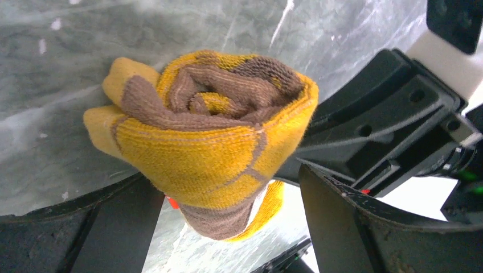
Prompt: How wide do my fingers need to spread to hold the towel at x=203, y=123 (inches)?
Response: about 3.0 in

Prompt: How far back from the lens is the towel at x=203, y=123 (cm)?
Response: about 8.3 cm

